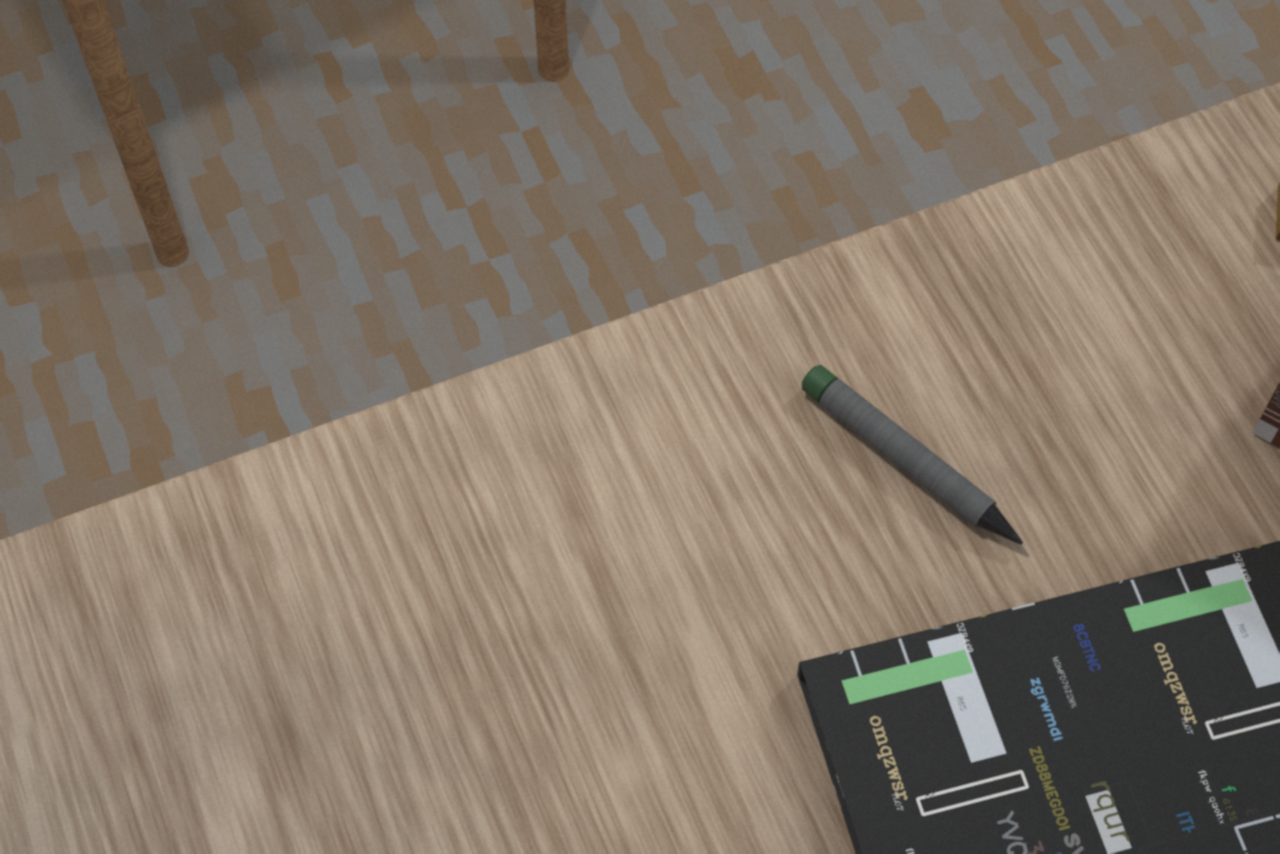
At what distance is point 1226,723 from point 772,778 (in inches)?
5.23

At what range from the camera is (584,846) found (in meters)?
0.60

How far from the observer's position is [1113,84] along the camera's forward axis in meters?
1.88

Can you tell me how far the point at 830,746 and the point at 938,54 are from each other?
138.4cm

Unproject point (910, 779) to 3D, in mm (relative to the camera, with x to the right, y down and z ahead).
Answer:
(78, 101, 599)

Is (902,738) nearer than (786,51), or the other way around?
(902,738)

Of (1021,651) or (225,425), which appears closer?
(1021,651)

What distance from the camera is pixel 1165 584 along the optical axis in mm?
628

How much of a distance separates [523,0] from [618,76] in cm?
12.5

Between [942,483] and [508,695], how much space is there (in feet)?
0.49

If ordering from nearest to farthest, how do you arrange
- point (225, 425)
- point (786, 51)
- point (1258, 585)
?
point (1258, 585), point (225, 425), point (786, 51)

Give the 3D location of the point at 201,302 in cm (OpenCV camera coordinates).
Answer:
(-37.2, -10.6, 177.2)

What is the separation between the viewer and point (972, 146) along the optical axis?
185.1cm

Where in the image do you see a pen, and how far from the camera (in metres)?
[907, 452], 0.651 metres

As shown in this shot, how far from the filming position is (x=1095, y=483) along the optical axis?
0.66 meters

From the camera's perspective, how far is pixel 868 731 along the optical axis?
0.61m

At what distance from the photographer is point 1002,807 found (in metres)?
0.59

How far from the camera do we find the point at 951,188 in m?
1.83
